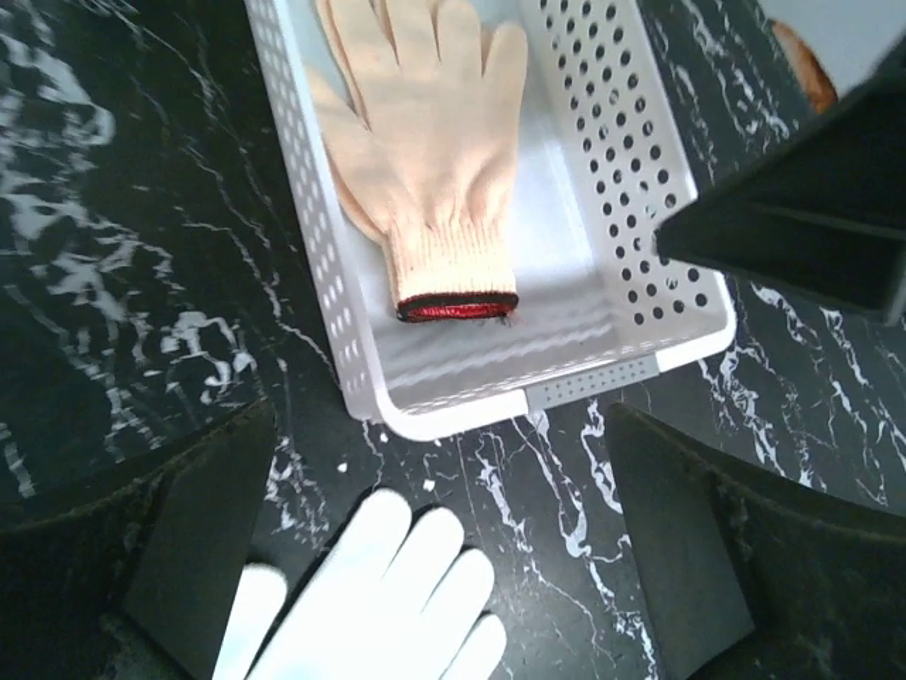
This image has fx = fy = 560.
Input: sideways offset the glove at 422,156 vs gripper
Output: left by 1.2 cm
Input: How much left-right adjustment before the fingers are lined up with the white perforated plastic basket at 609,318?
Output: right by 11.0 cm
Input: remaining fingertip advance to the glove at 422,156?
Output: 20.4 cm
